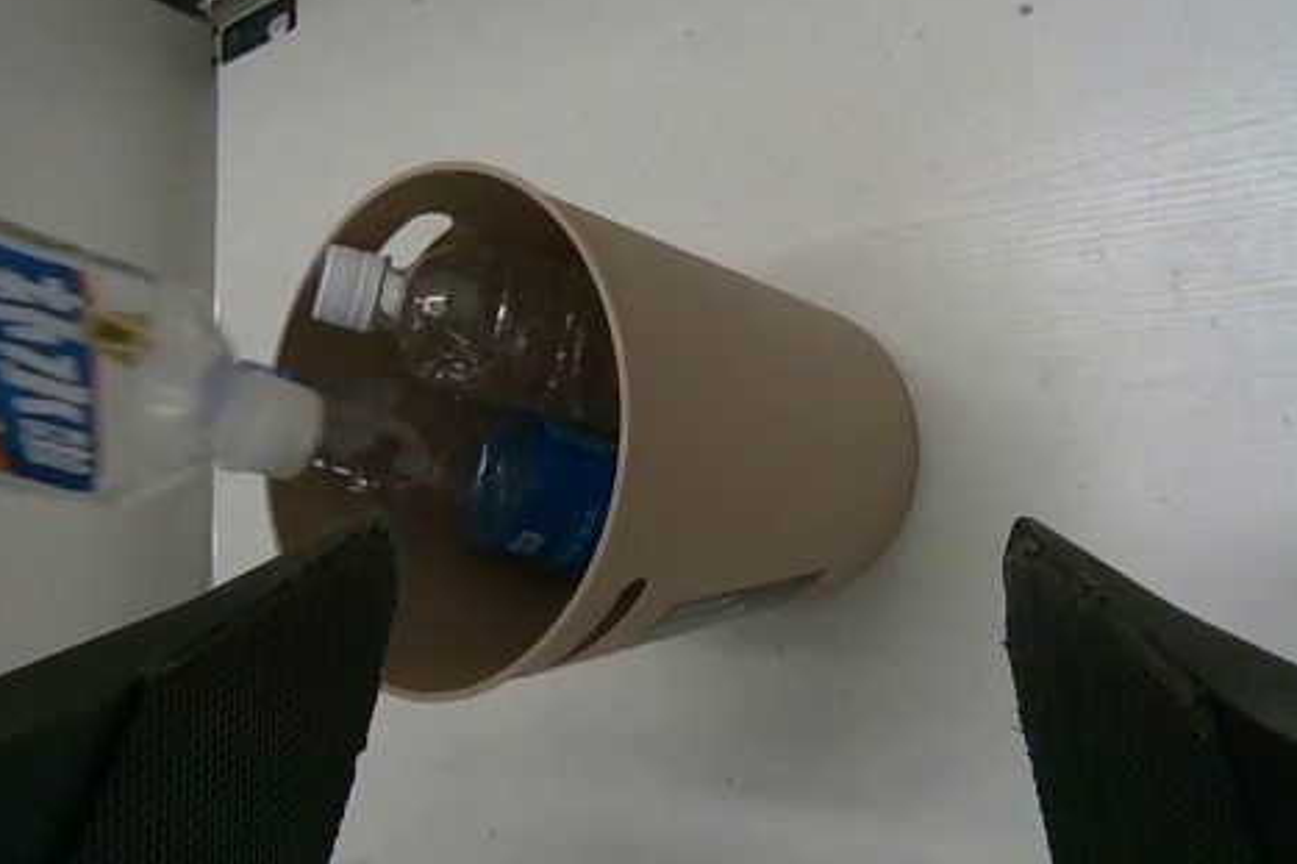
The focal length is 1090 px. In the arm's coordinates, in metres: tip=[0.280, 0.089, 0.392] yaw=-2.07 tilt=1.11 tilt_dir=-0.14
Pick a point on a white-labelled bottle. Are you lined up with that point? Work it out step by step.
White-labelled bottle: at (9, 387)
Where the gripper would land if lowered straight down: (1241, 538)
Gap right in the image: about -0.203 m
Gap up in the image: about 0.033 m
Image right, in the arm's axes = (cos(yaw), sin(yaw)) = (cos(-2.07), sin(-2.07)) = (-0.479, -0.878)
Image up, in the arm's axes = (-sin(yaw), cos(yaw)) = (0.878, -0.479)
Move = gap right * image right + gap up * image up = -0.203 * (-0.479, -0.878) + 0.033 * (0.878, -0.479) = (0.126, 0.162) m
Goal = tip + move = (0.280, 0.089) + (0.126, 0.162) = (0.406, 0.251) m
Distance to move = sqrt(0.126^2 + 0.162^2) = 0.205 m
Lined up (within 0.02 m)? 0.205 >= 0.02, so no
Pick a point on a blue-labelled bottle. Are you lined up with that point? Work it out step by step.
Blue-labelled bottle: at (537, 493)
Where the gripper would land if lowered straight down: (1241, 538)
Gap right in the image: about -0.242 m
Gap up in the image: about 0.016 m
Image right, in the arm's axes = (cos(yaw), sin(yaw)) = (cos(-2.07), sin(-2.07)) = (-0.479, -0.878)
Image up, in the arm's axes = (-sin(yaw), cos(yaw)) = (0.878, -0.479)
Move = gap right * image right + gap up * image up = -0.242 * (-0.479, -0.878) + 0.016 * (0.878, -0.479) = (0.130, 0.205) m
Goal = tip + move = (0.280, 0.089) + (0.130, 0.205) = (0.410, 0.294) m
Distance to move = sqrt(0.130^2 + 0.205^2) = 0.243 m
Lined up (within 0.02 m)? 0.243 >= 0.02, so no
